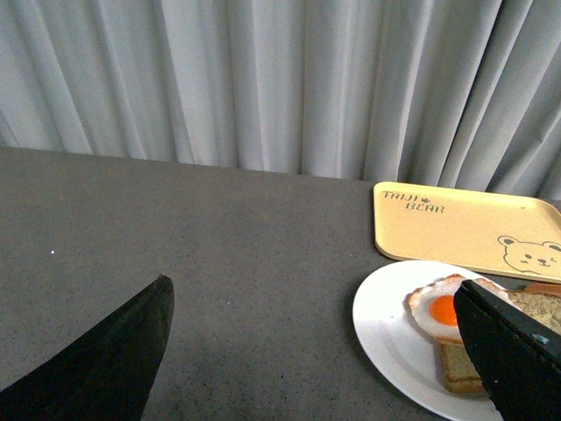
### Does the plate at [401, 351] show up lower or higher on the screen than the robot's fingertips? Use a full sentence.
In the photo, the plate at [401, 351] appears lower than the robot's fingertips.

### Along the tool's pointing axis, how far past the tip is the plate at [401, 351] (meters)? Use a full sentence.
Counting only the direction the gripper points, the plate at [401, 351] is ahead of the jaw tips by 0.165 meters.

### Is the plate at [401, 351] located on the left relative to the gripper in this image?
No.

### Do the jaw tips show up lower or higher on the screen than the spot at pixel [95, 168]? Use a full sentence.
In the picture, the jaw tips appear lower than the spot at pixel [95, 168].

